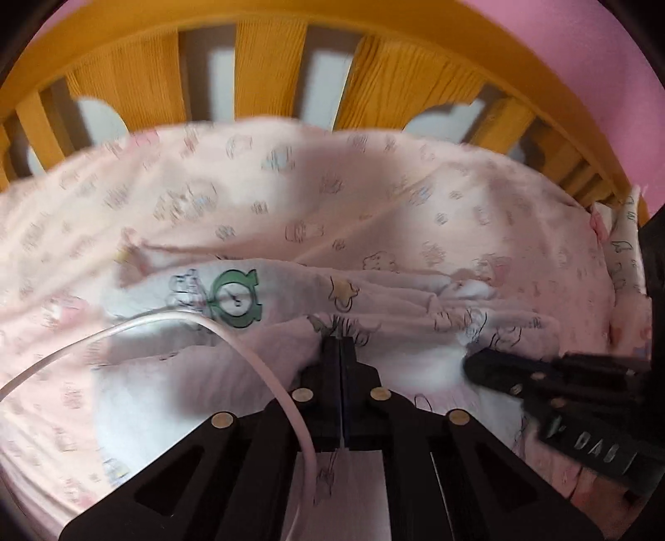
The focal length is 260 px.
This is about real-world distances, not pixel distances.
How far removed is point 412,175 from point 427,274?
8.7 centimetres

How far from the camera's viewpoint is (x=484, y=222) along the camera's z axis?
20.8 centimetres

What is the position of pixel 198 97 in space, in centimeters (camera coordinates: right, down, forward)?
(-11.9, -16.0, 16.2)

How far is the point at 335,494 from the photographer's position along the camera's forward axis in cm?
8.7

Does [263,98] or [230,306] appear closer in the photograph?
[230,306]

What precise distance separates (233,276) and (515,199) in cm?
30.3

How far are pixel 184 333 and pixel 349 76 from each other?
22.7 cm

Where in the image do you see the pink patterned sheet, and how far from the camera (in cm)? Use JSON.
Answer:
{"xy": [374, 200], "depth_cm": 18.5}

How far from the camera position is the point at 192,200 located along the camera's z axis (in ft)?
0.498

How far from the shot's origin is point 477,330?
0.449 feet

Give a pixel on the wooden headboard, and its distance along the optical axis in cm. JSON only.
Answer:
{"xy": [270, 79], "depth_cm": 15.6}

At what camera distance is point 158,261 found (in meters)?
0.132

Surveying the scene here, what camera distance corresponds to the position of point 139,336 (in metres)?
0.111

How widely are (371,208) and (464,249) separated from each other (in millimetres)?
87

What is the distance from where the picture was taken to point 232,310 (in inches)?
4.80

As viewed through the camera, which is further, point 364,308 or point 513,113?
point 513,113

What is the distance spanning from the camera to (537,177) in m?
0.270

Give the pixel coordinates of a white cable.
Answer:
(255, 361)

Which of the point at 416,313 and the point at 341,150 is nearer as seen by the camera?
the point at 416,313

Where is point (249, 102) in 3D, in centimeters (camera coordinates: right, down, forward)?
(-7.0, -14.8, 17.2)
